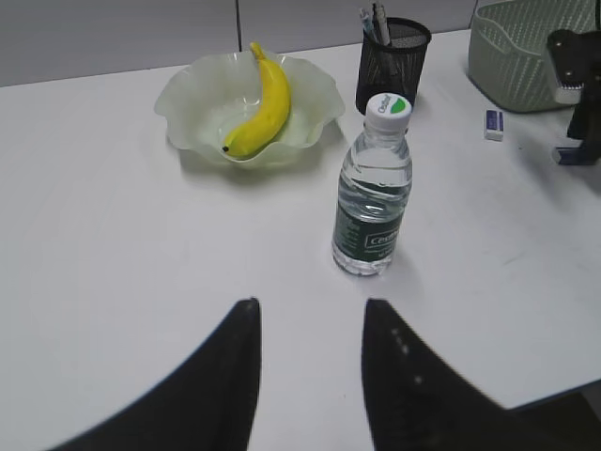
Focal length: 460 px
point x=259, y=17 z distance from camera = 677 mm.
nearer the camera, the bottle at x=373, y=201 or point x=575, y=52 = The bottle at x=373, y=201.
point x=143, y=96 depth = 632 mm.
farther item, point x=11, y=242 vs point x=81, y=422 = Point x=11, y=242.
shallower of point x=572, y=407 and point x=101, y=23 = Point x=572, y=407.
